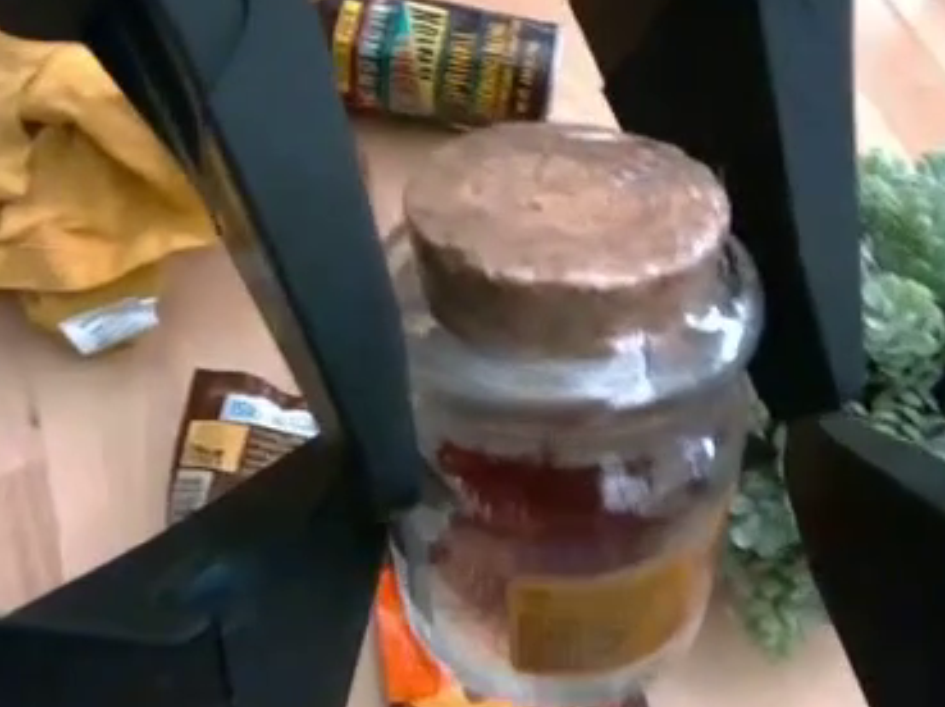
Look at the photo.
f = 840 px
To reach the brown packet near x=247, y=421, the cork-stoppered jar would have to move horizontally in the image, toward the left.
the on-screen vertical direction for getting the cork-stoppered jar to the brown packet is down
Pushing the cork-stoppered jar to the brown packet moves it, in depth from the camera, farther
